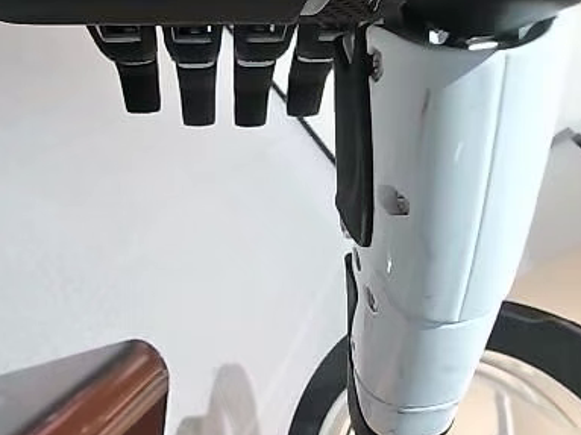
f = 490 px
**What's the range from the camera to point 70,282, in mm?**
787 millimeters

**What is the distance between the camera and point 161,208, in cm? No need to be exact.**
102 centimeters

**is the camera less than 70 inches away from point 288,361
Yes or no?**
Yes

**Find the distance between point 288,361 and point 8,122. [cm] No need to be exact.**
74 centimeters

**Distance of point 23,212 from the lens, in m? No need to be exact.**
0.78 meters

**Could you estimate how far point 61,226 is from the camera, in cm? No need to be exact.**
82 centimeters

